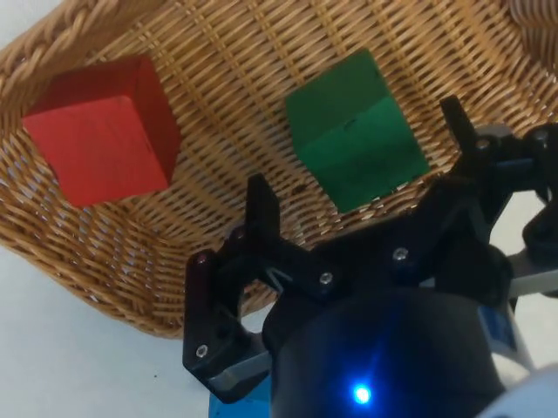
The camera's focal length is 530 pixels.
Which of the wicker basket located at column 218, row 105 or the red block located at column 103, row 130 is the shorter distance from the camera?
red block
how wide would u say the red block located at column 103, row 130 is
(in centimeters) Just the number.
6.7
